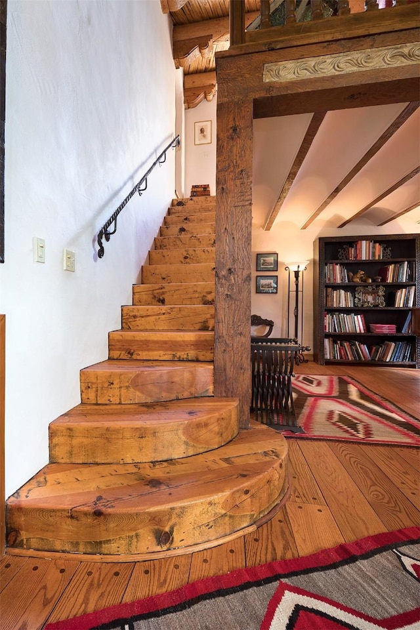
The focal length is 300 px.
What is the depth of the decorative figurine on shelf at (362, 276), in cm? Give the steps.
Endpoints: (350, 278), (371, 278)
Actual span ≈ 32.1 cm
Apparent span = 371 - 350 = 21 px
Depth = focal length · actual span / apparent span = 300 · 32.1 / 21 = 458.6 cm
